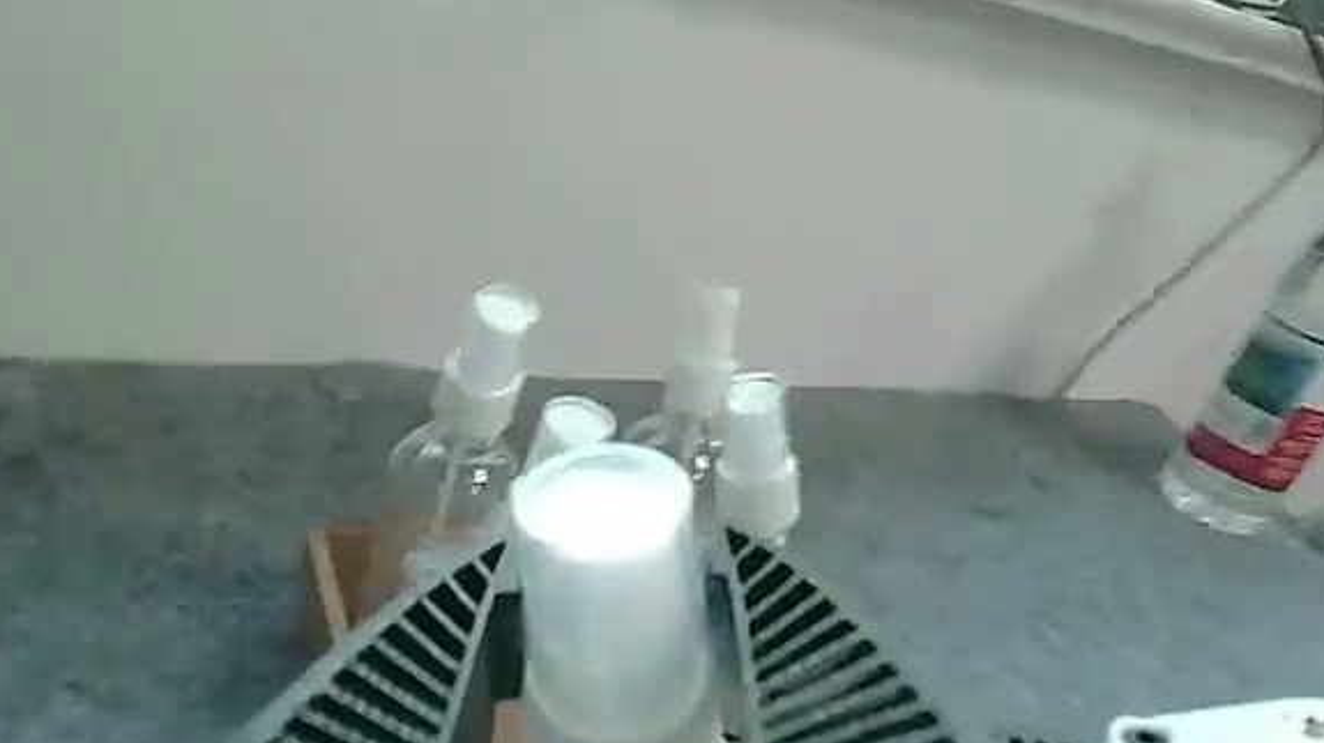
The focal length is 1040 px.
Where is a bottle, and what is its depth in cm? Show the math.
Pixel: (450, 472)
Edge pixels: (407, 438), (514, 454)
Size in pixels = √((514 − 407)² + (454 − 438)²) = 108 px
Physical size ≈ 3.2 cm
Depth = focal length × physical size / size in pixels = 1040 × 3.2 / 108 = 30.8 cm
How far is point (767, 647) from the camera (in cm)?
9.8
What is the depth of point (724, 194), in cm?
53.2
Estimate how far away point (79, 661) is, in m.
0.317
